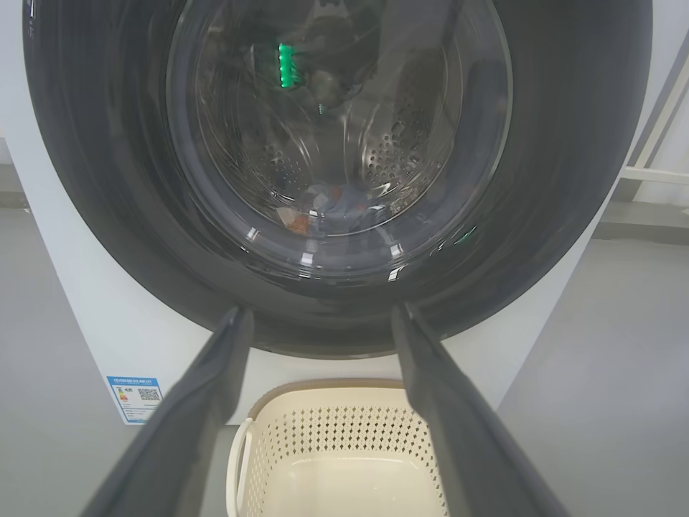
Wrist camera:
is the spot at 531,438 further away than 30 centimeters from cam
Yep
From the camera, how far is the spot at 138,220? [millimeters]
~302 millimeters
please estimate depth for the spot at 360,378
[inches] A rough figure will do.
~19 inches
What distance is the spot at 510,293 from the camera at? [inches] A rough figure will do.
~14 inches
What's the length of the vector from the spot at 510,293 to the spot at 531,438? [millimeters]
~355 millimeters
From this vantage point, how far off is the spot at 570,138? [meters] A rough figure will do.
~0.29 meters
